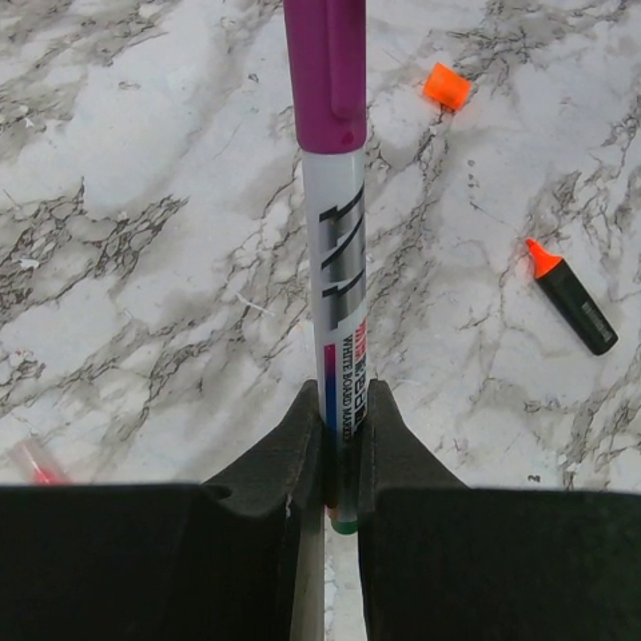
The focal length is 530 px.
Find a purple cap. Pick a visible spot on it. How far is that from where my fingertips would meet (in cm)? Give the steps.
Where the fingertips would meet: at (350, 393), depth ~ 14.9 cm
Purple cap: at (326, 30), depth ~ 6.9 cm
Ahead = object depth - fingertip depth = 6.9 - 14.9 = -8.0 cm
Right of the fingertips ~ 0.0 cm
Down from the fingertips ~ -5.8 cm
Total distance = sqrt(ahead**2 + right**2 + down**2) = sqrt((-8.0)**2 + 0.0**2 + (-5.8)**2) = 9.9 cm
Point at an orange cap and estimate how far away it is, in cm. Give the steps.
Location: (445, 87)
Edge pixels: (428, 77), (466, 97)
Size in the image = sqrt((466 - 428)**2 + (97 - 77)**2) = 43 px
Physical size ~ 3.2 cm
Distance from the camera = focal length * physical size / size in the image = 530 * 3.2 / 43 = 39.4 cm
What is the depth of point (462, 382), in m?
0.346
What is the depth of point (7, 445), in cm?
25.8
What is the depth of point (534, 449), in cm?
35.1
